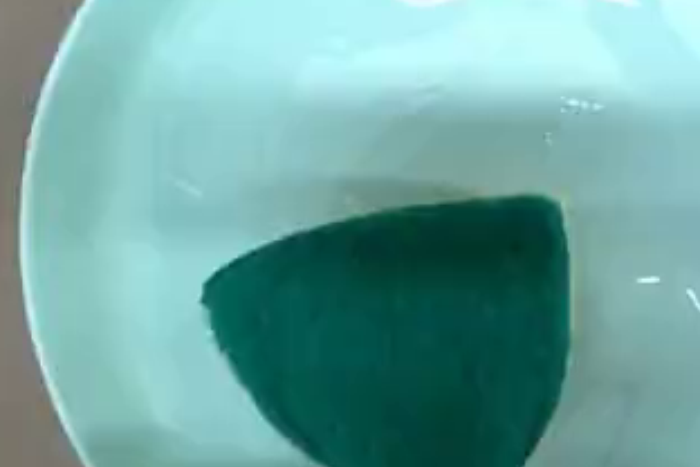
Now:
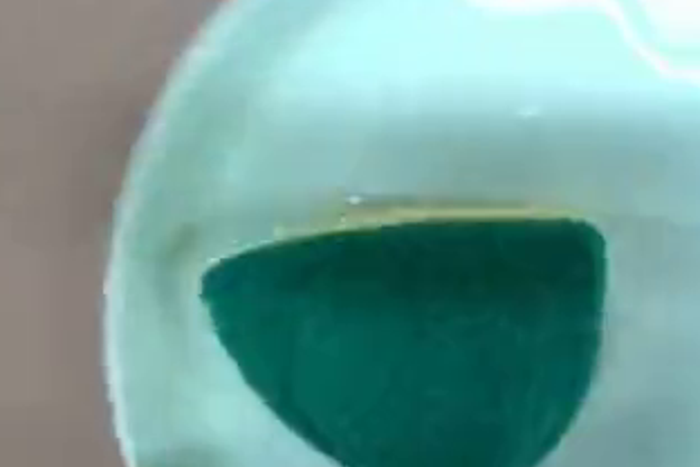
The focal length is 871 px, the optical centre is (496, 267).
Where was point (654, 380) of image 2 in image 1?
hidden
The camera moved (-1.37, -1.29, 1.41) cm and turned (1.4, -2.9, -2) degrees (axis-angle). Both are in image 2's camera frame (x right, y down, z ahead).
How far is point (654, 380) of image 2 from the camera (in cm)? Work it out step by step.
In image 1: hidden, so can't triangulate
Depth ≈ 16.8 cm
